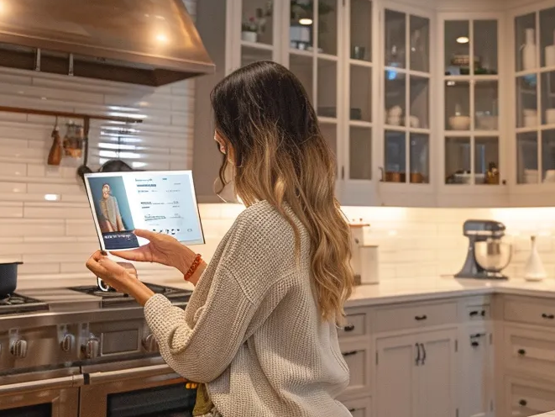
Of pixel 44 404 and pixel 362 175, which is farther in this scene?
pixel 362 175

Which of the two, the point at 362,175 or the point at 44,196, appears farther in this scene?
the point at 362,175

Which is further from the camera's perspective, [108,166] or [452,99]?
[452,99]

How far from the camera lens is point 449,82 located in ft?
14.3

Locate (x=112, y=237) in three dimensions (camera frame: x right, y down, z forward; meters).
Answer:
(-0.46, 0.08, 2.23)

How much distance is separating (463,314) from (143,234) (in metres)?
2.48

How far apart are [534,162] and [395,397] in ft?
5.20

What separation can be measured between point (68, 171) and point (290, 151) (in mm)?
2198

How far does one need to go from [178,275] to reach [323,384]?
2.41 m

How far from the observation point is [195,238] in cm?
253

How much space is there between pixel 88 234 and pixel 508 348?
6.96ft

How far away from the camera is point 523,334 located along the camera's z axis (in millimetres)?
3702

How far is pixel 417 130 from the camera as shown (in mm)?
4201

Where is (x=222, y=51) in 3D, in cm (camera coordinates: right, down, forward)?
(-24, -73, 359)

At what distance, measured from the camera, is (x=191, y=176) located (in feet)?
8.52

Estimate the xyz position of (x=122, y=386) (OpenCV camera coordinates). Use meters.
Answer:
(-0.54, 0.63, 2.75)

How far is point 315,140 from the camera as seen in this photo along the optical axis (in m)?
1.48

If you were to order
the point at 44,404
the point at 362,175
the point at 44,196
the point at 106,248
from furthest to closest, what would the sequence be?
the point at 362,175, the point at 44,196, the point at 44,404, the point at 106,248

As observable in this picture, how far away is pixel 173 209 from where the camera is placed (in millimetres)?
2551

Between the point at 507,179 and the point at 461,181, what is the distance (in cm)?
27

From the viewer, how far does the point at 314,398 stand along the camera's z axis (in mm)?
1394

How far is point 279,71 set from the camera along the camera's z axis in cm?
145

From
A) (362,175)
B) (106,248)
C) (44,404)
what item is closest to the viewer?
(106,248)
